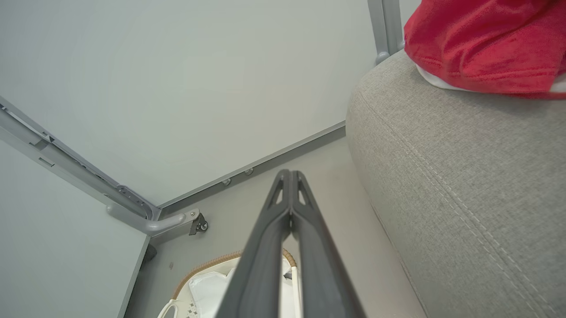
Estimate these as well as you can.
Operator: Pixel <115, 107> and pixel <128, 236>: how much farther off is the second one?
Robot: approx. 8.9 cm
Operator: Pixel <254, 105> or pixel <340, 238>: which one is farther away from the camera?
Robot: pixel <254, 105>
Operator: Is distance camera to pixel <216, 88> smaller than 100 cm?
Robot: yep
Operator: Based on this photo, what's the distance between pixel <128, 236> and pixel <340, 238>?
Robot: approx. 65.4 cm
